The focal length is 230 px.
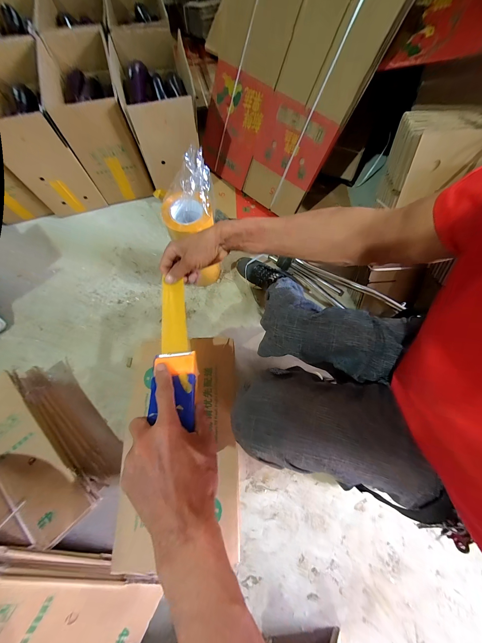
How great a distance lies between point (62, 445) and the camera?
57.8cm

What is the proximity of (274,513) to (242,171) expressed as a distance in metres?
1.187

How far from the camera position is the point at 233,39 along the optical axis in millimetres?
967

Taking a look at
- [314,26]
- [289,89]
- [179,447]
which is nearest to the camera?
[179,447]

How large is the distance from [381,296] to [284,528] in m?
0.728

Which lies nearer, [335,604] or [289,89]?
[335,604]

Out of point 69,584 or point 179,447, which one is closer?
point 179,447

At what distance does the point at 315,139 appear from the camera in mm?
745

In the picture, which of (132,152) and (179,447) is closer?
(179,447)

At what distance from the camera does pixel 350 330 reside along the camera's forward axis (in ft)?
1.243

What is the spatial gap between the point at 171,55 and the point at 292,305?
3.421 feet

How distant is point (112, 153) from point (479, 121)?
3.322 ft

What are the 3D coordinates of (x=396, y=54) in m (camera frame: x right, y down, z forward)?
(0.423, -0.722, 0.612)

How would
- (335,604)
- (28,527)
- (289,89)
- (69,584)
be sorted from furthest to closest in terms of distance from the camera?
(289,89), (335,604), (28,527), (69,584)

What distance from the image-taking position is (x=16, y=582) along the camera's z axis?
14.57 inches

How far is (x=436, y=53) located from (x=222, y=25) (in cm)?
86.3

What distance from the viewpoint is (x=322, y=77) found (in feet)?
2.444

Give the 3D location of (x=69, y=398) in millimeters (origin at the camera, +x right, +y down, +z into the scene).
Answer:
(-532, 239, 699)

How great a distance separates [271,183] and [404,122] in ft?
1.422

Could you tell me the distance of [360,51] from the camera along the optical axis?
68.5cm

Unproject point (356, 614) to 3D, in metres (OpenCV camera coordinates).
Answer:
(0.302, 0.769, 0.593)

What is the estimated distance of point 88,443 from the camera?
2.133 feet

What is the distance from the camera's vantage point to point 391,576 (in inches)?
24.25
